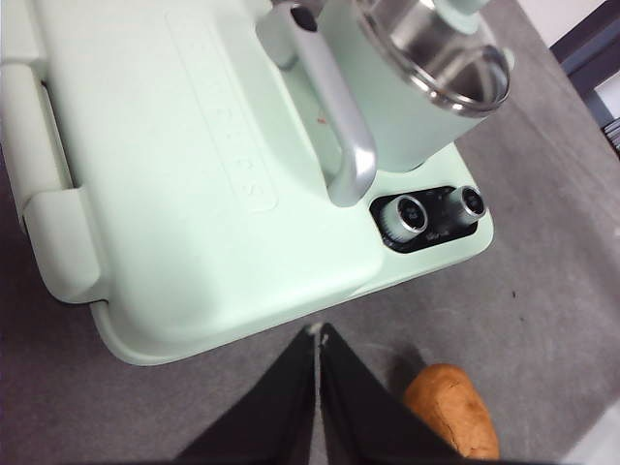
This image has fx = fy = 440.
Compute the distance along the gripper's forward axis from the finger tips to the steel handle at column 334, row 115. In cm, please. 16.6
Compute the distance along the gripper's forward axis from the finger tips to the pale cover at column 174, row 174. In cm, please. 12.2
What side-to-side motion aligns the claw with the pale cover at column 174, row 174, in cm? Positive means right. -7.6
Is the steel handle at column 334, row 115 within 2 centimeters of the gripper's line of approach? no
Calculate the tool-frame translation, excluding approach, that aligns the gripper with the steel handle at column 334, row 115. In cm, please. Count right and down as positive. [0.9, -4.5]
